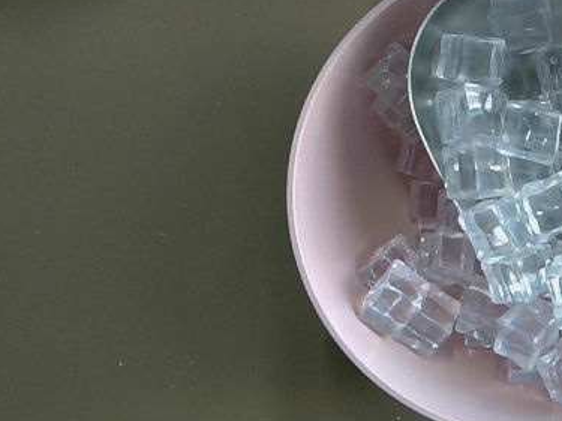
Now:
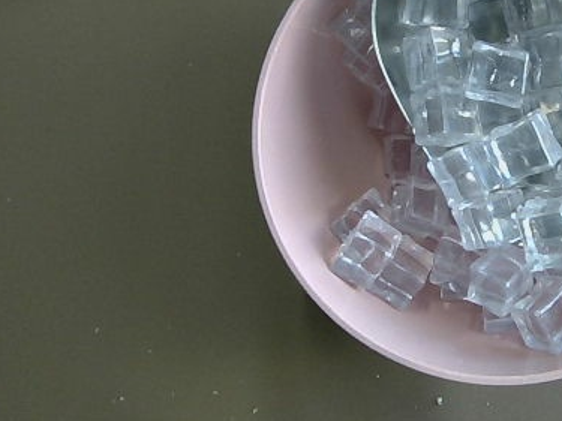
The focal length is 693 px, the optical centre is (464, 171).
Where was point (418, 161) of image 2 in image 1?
[447, 210]
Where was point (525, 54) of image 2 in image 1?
[558, 115]
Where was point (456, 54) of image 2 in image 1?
[488, 109]
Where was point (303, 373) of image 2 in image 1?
[324, 413]
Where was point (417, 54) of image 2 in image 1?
[450, 108]
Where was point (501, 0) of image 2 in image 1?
[534, 57]
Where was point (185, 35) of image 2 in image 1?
[215, 73]
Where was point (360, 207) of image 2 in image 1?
[388, 255]
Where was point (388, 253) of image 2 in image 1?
[415, 303]
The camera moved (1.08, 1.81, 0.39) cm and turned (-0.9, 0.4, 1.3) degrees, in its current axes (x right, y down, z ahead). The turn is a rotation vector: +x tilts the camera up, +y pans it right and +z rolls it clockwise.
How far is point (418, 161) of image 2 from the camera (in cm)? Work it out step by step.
In image 1: (447, 210)
Lens distortion: small
With the camera's turn undone = (447, 210) rotated by (0.9, -0.4, -1.3) degrees = (443, 200)
Disparity in y = 200 - 161 = 39 px
Pixels from centre = 200 - 171 = 29 px
Depth = (focal length * move down - pixels from centre * move ahead) / disparity = (693 * 1.81 - 29 * 0.39) / 39 = (1254.33 - 11.31) / 39 = 1243.02 / 39 = 31.9 cm
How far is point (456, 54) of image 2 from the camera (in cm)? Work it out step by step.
In image 1: (488, 109)
Lens distortion: small
With the camera's turn undone = (488, 109) rotated by (0.9, -0.4, -1.3) degrees = (482, 98)
Disparity in y = 98 - 54 = 44 px
Pixels from centre = 98 - 171 = -73 px
Depth = (focal length * move down - pixels from centre * move ahead) / disparity = (693 * 1.81 - (-73) * 0.39) / 44 = (1254.33 - (-28.47)) / 44 = 1282.8 / 44 = 29.2 cm
